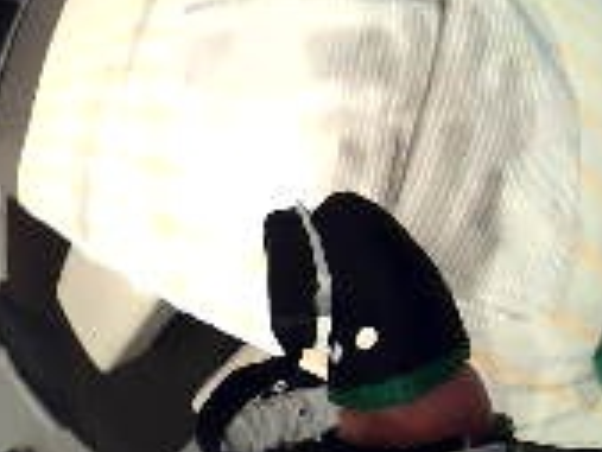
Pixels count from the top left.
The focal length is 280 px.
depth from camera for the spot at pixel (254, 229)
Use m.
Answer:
0.259 m
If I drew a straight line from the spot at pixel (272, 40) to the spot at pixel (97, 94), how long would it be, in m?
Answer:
0.341 m
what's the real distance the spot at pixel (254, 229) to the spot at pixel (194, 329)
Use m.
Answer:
0.894 m
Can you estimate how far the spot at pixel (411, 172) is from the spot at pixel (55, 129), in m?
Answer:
0.579 m
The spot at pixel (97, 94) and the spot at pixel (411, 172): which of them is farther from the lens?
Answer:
the spot at pixel (97, 94)
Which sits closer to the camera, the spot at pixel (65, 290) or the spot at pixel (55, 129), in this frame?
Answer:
the spot at pixel (55, 129)
